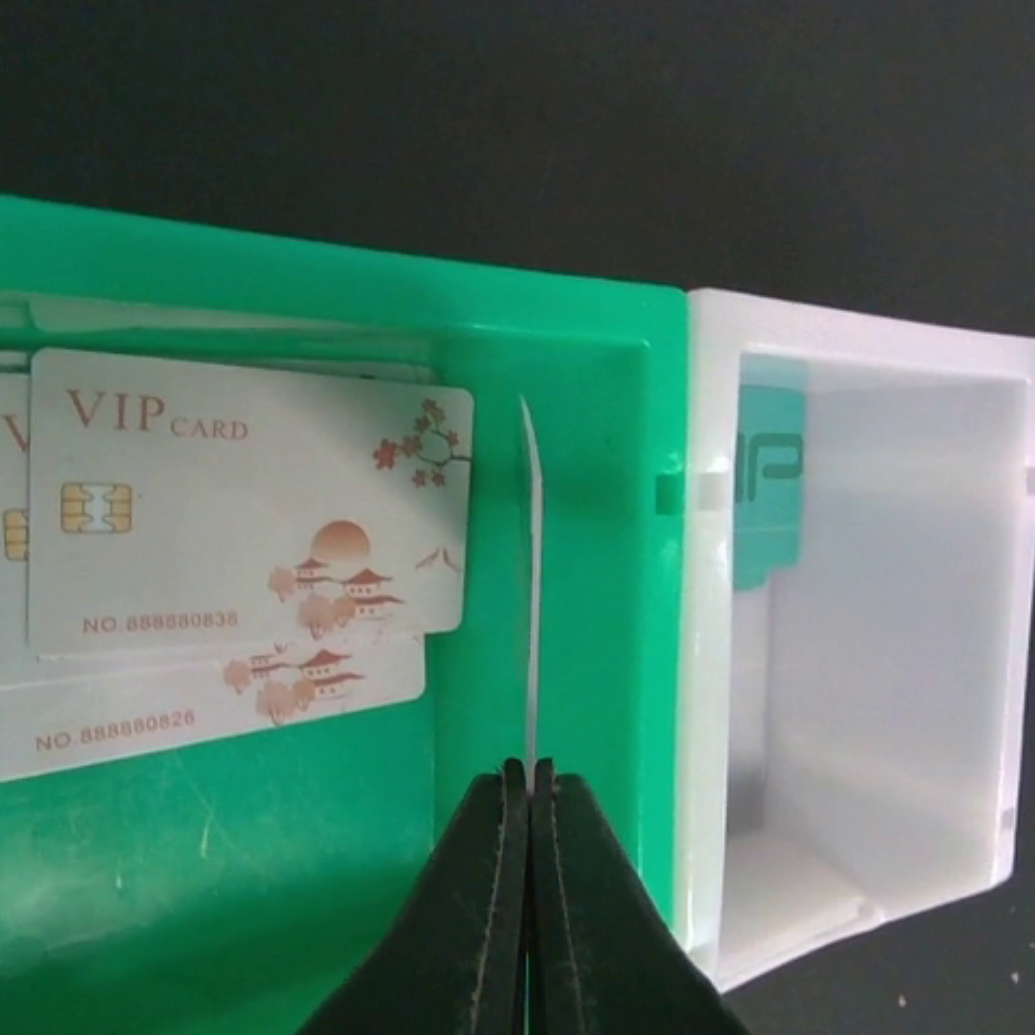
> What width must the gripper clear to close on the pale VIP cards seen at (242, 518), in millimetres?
52 mm
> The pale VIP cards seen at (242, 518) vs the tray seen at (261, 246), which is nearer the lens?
the tray
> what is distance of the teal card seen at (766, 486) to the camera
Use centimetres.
25.3 cm
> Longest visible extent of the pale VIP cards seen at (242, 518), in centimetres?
8.4 cm
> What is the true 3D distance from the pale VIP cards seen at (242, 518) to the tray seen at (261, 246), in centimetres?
7.0 cm
